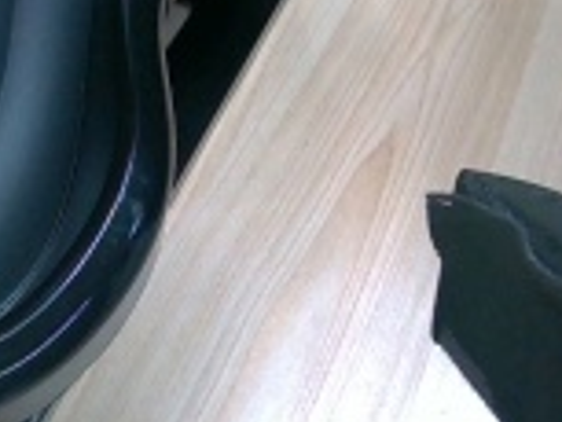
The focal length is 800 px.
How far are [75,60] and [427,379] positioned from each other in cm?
16.1

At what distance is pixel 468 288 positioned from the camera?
0.348 feet

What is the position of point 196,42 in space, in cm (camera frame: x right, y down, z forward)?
(-3.4, -6.6, 31.4)

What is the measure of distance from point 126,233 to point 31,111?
3.6cm

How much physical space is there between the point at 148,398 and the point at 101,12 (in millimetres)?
121

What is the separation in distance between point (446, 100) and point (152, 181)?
0.205 meters

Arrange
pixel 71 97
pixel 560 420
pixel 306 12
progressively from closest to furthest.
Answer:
pixel 560 420 < pixel 71 97 < pixel 306 12

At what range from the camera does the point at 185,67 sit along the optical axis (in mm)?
304

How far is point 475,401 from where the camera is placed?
10.58 inches

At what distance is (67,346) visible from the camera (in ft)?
0.461

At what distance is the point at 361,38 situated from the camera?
346 mm

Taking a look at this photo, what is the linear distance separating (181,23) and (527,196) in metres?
0.240

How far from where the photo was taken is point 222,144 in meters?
0.299

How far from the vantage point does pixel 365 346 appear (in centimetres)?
26.9

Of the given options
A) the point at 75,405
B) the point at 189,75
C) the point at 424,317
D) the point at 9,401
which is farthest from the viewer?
the point at 189,75

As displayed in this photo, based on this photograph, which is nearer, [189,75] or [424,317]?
[424,317]

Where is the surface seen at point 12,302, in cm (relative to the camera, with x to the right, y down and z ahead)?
(-4.9, 1.7, 14.0)

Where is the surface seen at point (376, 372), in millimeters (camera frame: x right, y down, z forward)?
(29, 52, 265)

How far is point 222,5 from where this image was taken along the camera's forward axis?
326 mm

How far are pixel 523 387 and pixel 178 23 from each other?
254 millimetres

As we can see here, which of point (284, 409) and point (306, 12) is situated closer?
point (284, 409)

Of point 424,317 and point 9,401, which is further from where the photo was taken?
point 424,317

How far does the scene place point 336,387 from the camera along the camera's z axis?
25.9cm
